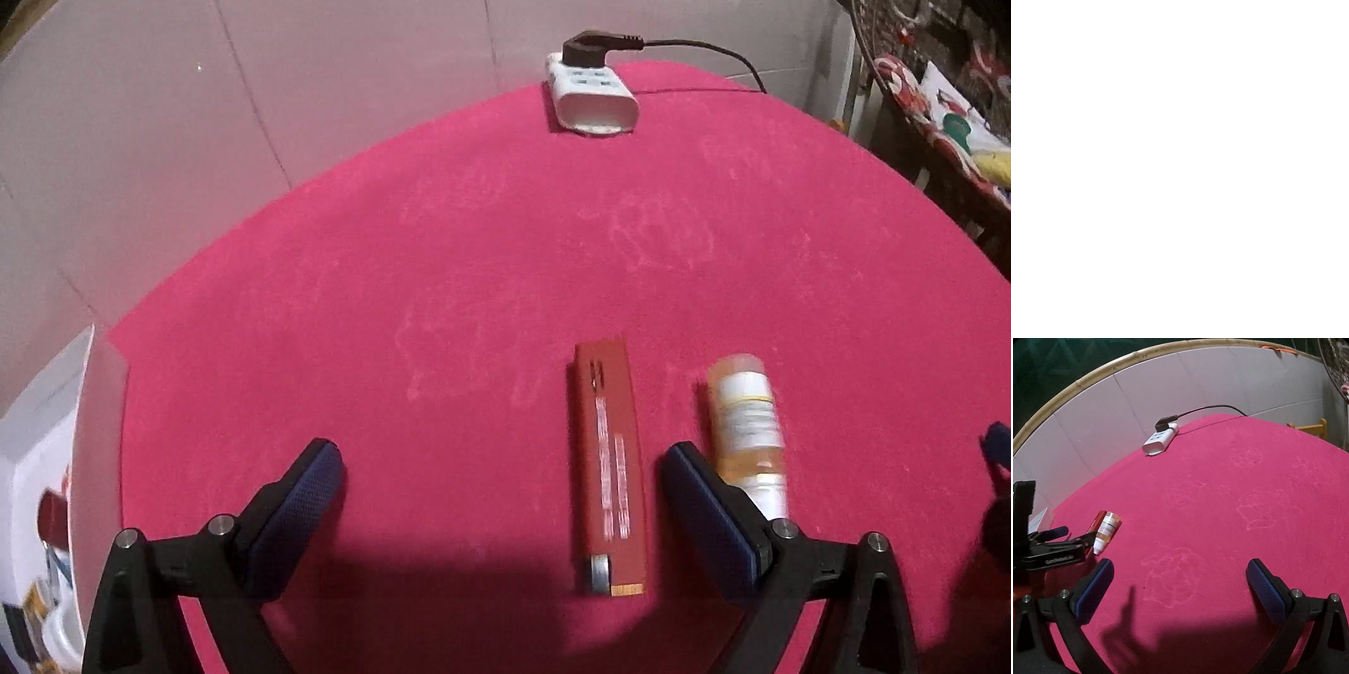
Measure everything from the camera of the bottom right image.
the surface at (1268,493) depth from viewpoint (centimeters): 15.6
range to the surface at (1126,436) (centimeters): 40.1
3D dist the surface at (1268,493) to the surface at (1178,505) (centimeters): 10.8
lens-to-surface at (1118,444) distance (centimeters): 40.4
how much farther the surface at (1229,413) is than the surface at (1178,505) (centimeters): 26.7
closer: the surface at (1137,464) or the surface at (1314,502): surface at (1314,502)
